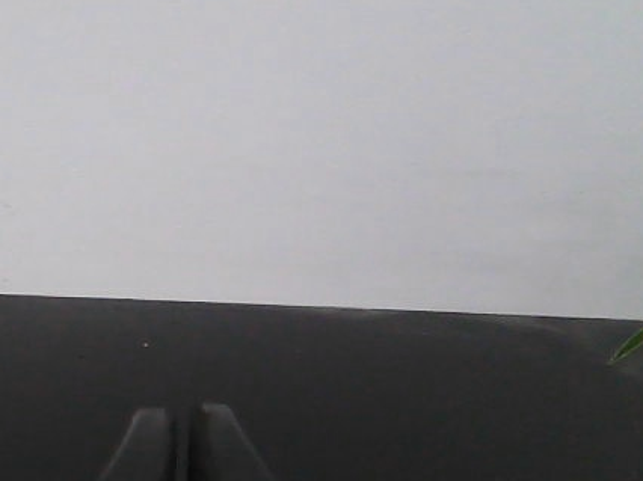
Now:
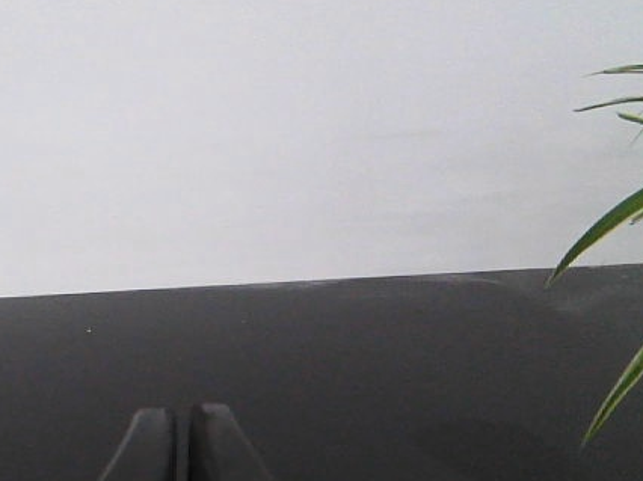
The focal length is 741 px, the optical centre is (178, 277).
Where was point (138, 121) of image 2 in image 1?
[211, 139]
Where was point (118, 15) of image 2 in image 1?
[202, 35]
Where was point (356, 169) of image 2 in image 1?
[427, 203]
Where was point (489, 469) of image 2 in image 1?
out of view
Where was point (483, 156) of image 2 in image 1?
[560, 201]
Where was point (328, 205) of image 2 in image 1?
[394, 236]
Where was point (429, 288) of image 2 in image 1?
[488, 330]
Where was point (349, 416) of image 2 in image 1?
[394, 473]
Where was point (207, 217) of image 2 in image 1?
[271, 238]
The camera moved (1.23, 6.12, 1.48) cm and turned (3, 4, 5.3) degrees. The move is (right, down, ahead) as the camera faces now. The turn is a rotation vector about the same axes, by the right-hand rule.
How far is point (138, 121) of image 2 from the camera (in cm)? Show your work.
Same point in image 1: (211, 139)
Lens distortion: small
With the camera's turn undone = (211, 139) rotated by (-3, -4, -5.3) degrees = (148, 179)
Shift in y = 179 - 121 = 58 px
Pixels from centre = 179 - 277 = -98 px
Depth = (focal length · move down - pixels from centre · move ahead) / shift = (741 · 6.12 - (-98) · 1.48) / 58 = (4534.92 - (-145.04)) / 58 = 4679.96 / 58 = 80.7 cm
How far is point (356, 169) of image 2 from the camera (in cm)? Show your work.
Same point in image 1: (427, 203)
Lens distortion: small
With the camera's turn undone = (427, 203) rotated by (-3, -4, -5.3) degrees = (364, 223)
Shift in y = 223 - 169 = 54 px
Pixels from centre = 223 - 277 = -54 px
Depth = (focal length · move down - pixels from centre · move ahead) / shift = (741 · 6.12 - (-54) · 1.48) / 54 = (4534.92 - (-79.92)) / 54 = 4614.84 / 54 = 85.5 cm
